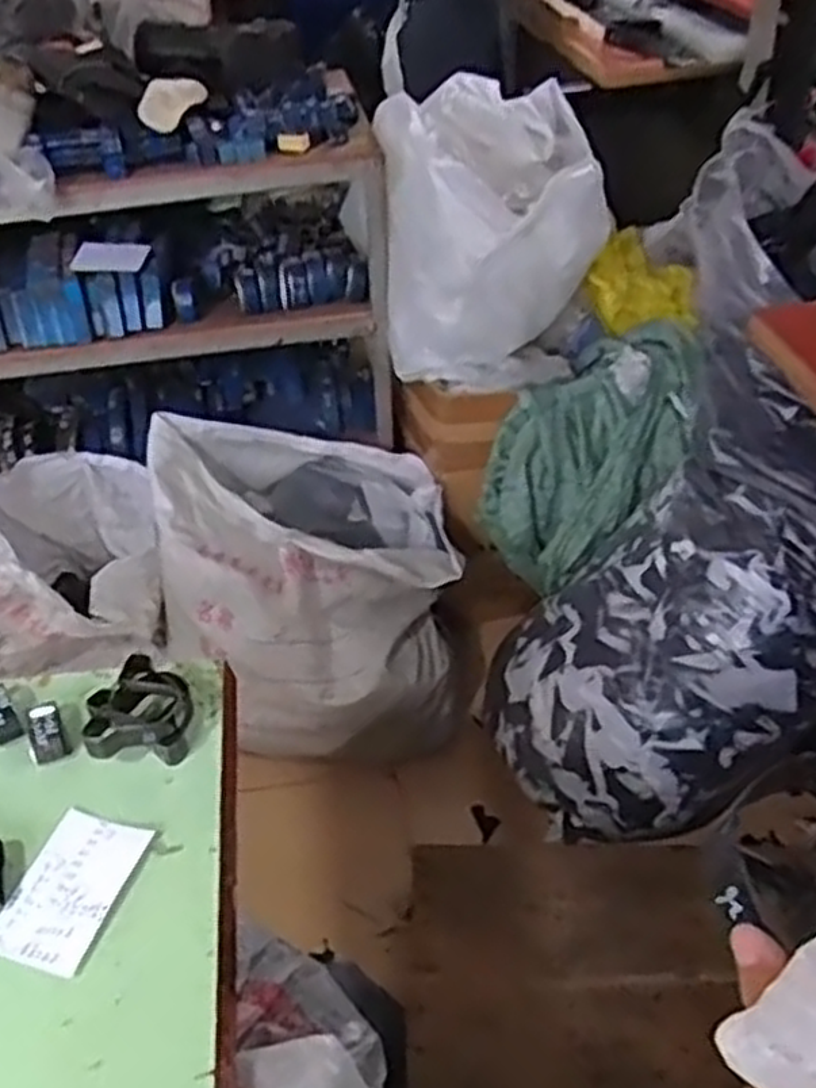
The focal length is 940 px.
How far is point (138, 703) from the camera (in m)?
0.98
